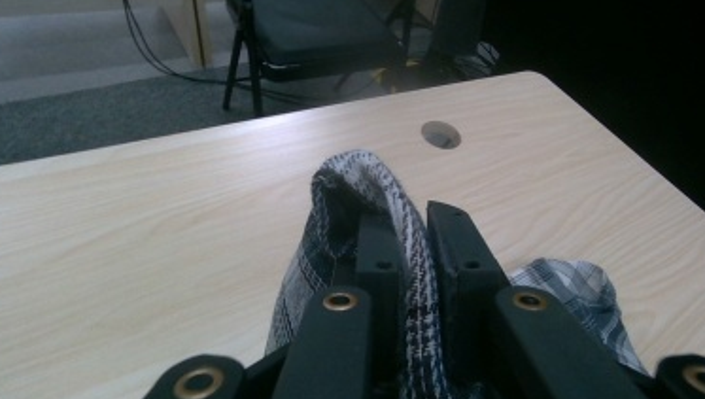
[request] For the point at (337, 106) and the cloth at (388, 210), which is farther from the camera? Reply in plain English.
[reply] When the point at (337, 106) and the cloth at (388, 210) are compared by camera distance, the farther is the point at (337, 106).
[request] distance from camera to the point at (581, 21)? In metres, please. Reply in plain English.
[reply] The point at (581, 21) lies at roughly 1.154 metres from the camera.
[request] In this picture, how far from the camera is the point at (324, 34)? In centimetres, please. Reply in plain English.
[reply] Along the camera's viewing axis, the point at (324, 34) is 104.2 centimetres out.
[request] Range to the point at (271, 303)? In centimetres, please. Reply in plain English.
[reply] Along the camera's viewing axis, the point at (271, 303) is 32.1 centimetres out.
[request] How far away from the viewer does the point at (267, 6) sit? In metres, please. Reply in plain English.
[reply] The camera is separated from the point at (267, 6) by 1.083 metres.
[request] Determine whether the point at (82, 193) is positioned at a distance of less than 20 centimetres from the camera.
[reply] no
